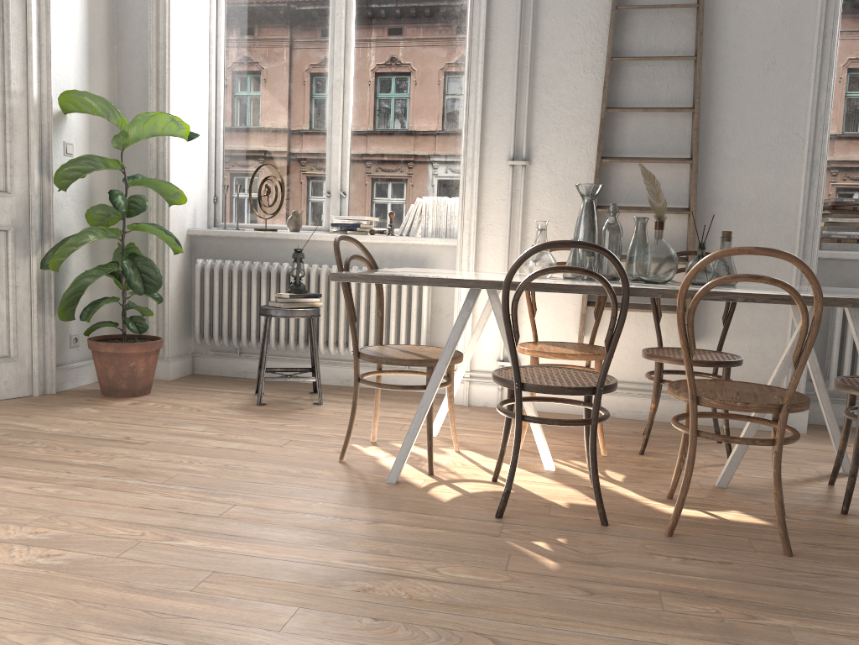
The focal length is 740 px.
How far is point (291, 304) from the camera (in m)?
4.17
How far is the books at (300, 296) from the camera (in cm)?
418.0
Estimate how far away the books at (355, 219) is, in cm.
464.0
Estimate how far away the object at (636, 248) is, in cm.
299.7
